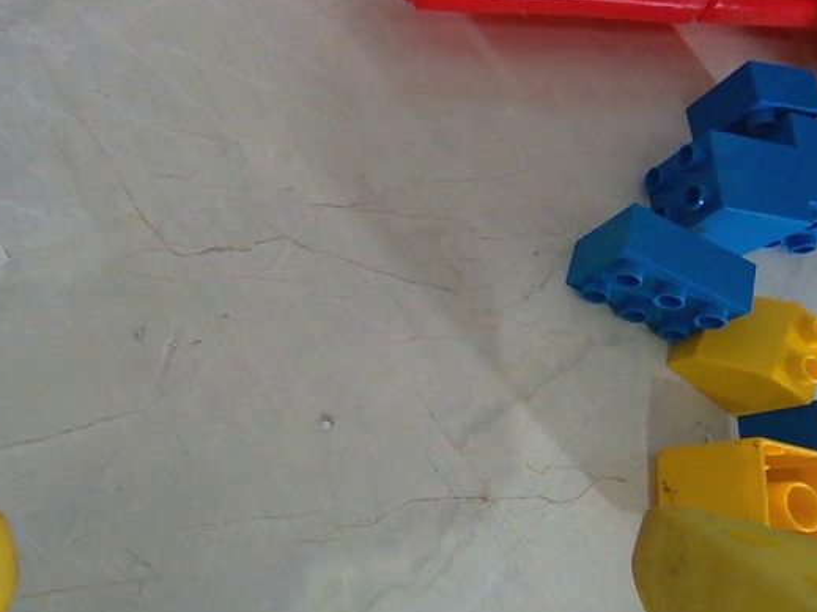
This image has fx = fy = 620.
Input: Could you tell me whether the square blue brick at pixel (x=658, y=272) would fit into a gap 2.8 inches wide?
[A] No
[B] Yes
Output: B
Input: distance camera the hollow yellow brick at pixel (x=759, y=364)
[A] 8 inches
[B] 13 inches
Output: A
